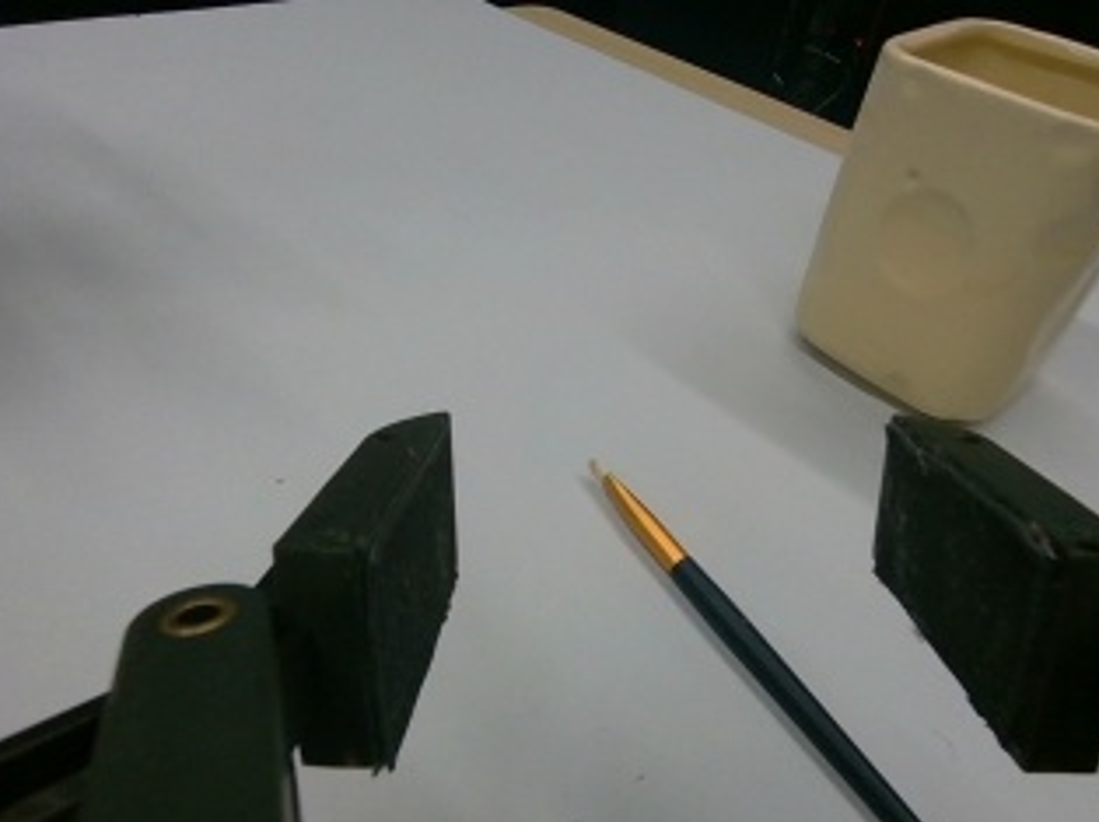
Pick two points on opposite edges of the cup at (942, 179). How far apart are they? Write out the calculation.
Actual span ~ 8.3 cm
Opposite edges: (855, 127), (1096, 271)
Apparent span = sqrt((1096 - 855)**2 + (271 - 127)**2) = 281 px
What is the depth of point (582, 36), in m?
0.623
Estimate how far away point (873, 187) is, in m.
0.240
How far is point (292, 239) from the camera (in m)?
0.309
